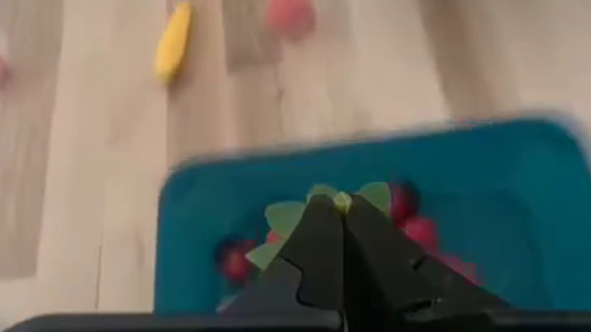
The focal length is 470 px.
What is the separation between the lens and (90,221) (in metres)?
0.296

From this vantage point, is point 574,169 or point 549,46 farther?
point 549,46

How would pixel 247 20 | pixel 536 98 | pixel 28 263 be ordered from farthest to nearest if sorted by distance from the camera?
pixel 247 20 > pixel 28 263 > pixel 536 98

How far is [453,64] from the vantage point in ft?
0.937

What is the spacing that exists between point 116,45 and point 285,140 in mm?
158

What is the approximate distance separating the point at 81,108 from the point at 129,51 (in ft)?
0.178

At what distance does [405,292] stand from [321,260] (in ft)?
0.047

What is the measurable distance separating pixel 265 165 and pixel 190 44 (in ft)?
0.499

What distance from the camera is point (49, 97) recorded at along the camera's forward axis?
0.338 m

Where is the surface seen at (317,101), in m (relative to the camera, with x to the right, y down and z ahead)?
(0.014, -0.041, 0.294)

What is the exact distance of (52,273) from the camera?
289 mm

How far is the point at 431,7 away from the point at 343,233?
259 mm

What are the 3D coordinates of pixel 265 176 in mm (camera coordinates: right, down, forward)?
(-15, 5, 232)

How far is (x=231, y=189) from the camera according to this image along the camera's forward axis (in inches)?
9.39

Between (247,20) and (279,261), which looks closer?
(279,261)

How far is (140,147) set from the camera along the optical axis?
30.8cm

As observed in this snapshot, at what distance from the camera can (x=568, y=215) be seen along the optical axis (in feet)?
0.696

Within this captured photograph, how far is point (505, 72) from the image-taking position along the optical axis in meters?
0.277

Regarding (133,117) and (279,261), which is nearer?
(279,261)

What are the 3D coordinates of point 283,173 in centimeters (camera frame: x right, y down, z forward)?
(-0.6, 0.4, 22.9)

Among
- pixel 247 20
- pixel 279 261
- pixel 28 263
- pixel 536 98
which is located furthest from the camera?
pixel 247 20

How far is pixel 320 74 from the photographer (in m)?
0.301

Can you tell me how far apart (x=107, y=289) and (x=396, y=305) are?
25.4 centimetres
